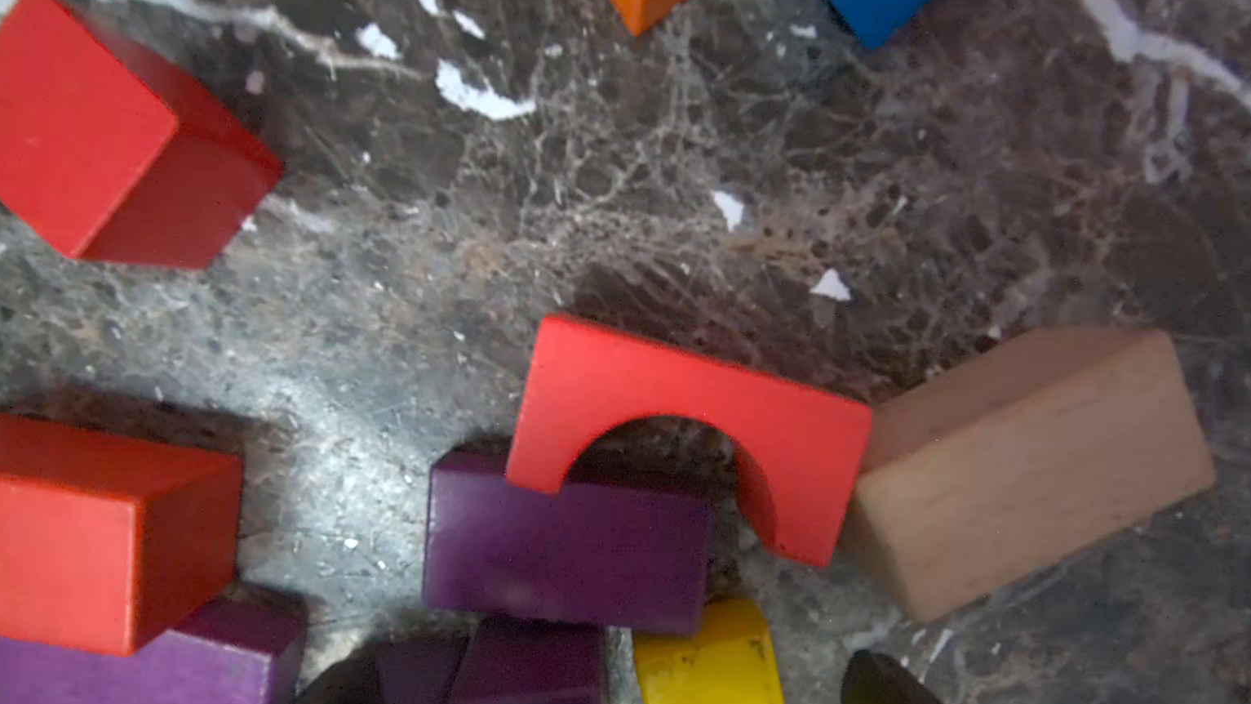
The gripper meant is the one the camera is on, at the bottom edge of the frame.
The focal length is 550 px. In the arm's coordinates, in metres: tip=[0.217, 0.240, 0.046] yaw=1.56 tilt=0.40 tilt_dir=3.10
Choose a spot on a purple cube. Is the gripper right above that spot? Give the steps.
Purple cube: at (596, 555)
Spot straight below the gripper: (605, 630)
Error right in the picture ≈ -0.001 m
Error up in the picture ≈ 0.015 m
Picture right, in the arm's axes = (cos(yaw), sin(yaw)) = (cos(1.56), sin(1.56)) = (0.011, 1.000)
Picture up, in the arm's axes = (-sin(yaw), cos(yaw)) = (-1.000, 0.011)
Move = error right * picture right + error up * picture up = -0.001 * (0.011, 1.000) + 0.015 * (-1.000, 0.011) = (-0.015, -0.001) m
Goal = tip + move = (0.217, 0.240) + (-0.015, -0.001) = (0.202, 0.239) m
Length of the move = sqrt((-0.015)^2 + (-0.001)^2) = 0.015 m
Lined up (within 0.02 m)? 0.015 < 0.02, so yes
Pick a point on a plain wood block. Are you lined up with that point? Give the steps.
Plain wood block: at (1048, 443)
Spot straight below the gripper: (605, 630)
Error right in the picture ≈ 0.079 m
Error up in the picture ≈ 0.040 m
Picture right, in the arm's axes = (cos(yaw), sin(yaw)) = (cos(1.56), sin(1.56)) = (0.011, 1.000)
Picture up, in the arm's axes = (-sin(yaw), cos(yaw)) = (-1.000, 0.011)
Move = error right * picture right + error up * picture up = 0.079 * (0.011, 1.000) + 0.040 * (-1.000, 0.011) = (-0.039, 0.079) m
Goal = tip + move = (0.217, 0.240) + (-0.039, 0.079) = (0.178, 0.319) m
Length of the move = sqrt((-0.039)^2 + 0.079^2) = 0.088 m
Lined up (within 0.02 m)? 0.088 >= 0.02, so no
